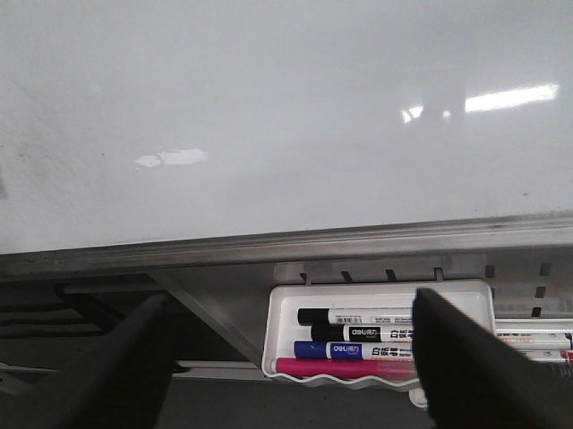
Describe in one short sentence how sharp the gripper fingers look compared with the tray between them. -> The gripper fingers are dark and blurry, while the tray is in clearer focus.
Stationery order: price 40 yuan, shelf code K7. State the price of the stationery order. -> The stationery order is priced at 40 yuan.
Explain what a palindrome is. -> A palindrome is a word or phrase that reads the same forwards and backwards.
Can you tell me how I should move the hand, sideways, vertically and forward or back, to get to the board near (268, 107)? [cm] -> left by 1.1, up by 3.3, forward by 16.9
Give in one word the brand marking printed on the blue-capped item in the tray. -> Deli
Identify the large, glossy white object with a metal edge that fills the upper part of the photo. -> A whiteboard
